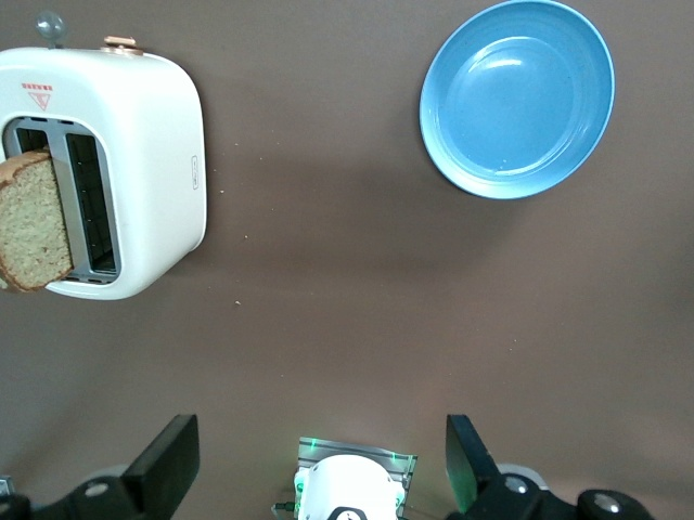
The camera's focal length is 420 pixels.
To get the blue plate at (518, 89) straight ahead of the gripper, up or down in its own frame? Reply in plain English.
To aim directly at the blue plate at (518, 89), the end effector must shift, in its own frame, up.

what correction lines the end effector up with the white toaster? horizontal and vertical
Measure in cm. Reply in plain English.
18.1 centimetres left and 17.1 centimetres up in the end effector's frame.

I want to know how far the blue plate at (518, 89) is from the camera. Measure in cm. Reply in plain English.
The blue plate sits about 45.1 centimetres away.

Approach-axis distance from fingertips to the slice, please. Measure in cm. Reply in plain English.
About 19.4 centimetres.

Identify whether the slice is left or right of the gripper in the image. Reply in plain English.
Left, I think.

